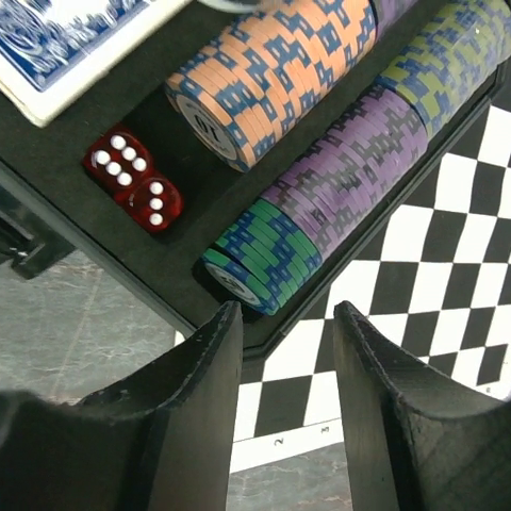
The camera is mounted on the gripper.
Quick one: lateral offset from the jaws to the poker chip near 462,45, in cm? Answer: 7.1 to the right
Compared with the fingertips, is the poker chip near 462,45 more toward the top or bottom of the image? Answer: top
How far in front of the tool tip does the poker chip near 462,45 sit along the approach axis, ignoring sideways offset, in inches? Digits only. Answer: 4.1
